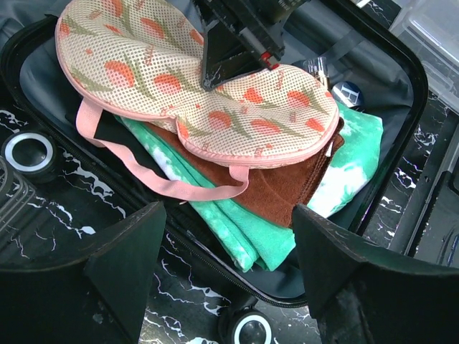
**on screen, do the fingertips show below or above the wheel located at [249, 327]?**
above

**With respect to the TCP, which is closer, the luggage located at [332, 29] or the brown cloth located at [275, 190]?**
brown cloth

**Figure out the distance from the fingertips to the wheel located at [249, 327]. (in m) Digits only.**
0.23

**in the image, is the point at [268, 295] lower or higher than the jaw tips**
lower

